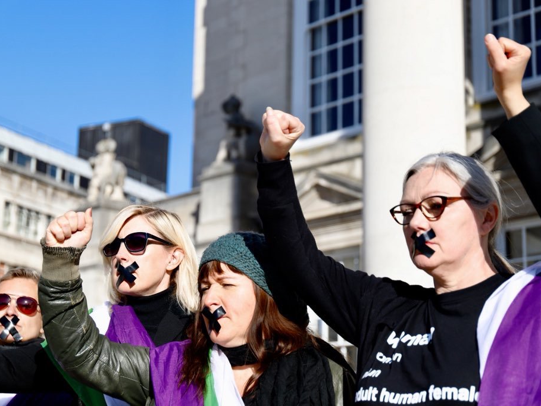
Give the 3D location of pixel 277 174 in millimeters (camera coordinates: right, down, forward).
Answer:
(24, -103, 3437)

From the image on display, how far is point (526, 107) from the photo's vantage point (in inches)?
115

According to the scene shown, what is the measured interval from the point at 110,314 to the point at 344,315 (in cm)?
125

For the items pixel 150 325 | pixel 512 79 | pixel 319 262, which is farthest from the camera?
pixel 150 325

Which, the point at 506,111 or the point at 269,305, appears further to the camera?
the point at 269,305

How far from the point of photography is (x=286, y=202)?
3.46 meters

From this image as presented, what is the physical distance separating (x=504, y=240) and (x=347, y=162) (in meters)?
3.03

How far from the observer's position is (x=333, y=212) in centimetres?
1429

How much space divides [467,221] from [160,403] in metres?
1.31

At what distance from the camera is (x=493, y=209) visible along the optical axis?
326 centimetres

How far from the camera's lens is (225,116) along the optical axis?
1666 centimetres

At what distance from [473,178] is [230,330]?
1091mm

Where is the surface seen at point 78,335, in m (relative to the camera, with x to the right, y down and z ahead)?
(-0.71, 0.49, 3.47)

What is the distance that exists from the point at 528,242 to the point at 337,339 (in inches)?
134

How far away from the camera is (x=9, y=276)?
485 centimetres

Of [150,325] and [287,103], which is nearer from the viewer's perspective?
[150,325]

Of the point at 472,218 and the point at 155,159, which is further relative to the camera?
the point at 155,159

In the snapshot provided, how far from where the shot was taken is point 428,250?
316 centimetres

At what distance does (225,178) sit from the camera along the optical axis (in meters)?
15.5

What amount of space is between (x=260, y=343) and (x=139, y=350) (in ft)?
1.58

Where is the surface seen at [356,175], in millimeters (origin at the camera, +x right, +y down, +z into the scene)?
(1306, -410, 14231)

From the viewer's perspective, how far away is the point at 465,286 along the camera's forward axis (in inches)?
125

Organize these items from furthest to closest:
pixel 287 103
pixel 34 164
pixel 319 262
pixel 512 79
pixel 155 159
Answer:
pixel 155 159 > pixel 34 164 > pixel 287 103 > pixel 319 262 > pixel 512 79
